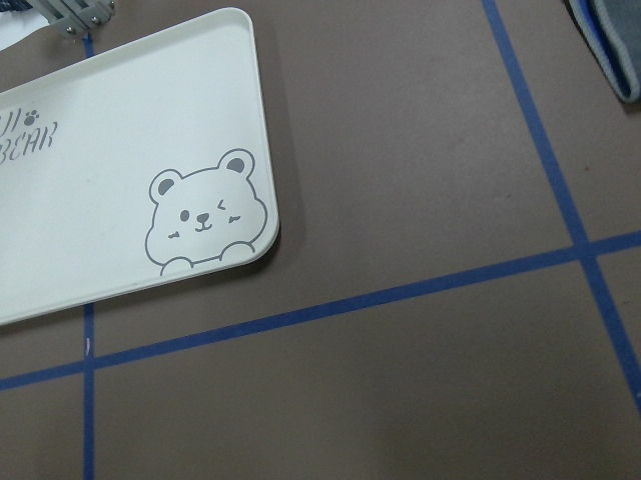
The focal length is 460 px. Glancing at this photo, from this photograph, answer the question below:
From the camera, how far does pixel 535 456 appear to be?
280 millimetres

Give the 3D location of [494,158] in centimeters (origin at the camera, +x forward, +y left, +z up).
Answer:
(34.2, -12.7, 5.9)

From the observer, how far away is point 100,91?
485 mm

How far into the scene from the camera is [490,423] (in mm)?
292

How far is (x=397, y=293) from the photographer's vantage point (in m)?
0.333

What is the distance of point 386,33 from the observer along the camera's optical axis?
404 millimetres

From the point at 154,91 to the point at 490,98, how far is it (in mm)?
318

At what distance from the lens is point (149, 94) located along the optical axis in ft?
1.520

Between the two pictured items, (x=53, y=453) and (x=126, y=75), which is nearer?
(x=53, y=453)

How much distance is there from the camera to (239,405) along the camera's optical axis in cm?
34.2

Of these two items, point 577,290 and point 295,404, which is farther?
point 295,404

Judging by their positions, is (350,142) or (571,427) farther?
(350,142)

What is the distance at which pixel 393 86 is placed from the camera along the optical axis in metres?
0.385

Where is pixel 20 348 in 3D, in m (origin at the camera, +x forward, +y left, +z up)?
(0.416, 0.271, -0.099)

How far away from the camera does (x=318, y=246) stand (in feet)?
1.188

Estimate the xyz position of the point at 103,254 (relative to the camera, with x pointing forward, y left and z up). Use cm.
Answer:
(41.8, 19.7, -1.4)

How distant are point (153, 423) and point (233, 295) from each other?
11.5 cm

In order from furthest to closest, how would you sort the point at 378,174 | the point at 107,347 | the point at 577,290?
the point at 107,347
the point at 378,174
the point at 577,290

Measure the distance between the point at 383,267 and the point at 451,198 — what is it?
0.072 meters

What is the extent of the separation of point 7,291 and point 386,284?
1.175 ft

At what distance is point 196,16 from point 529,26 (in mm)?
320

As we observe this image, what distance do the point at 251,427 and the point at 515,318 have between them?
0.199m

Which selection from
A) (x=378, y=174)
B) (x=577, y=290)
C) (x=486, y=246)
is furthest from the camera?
(x=378, y=174)
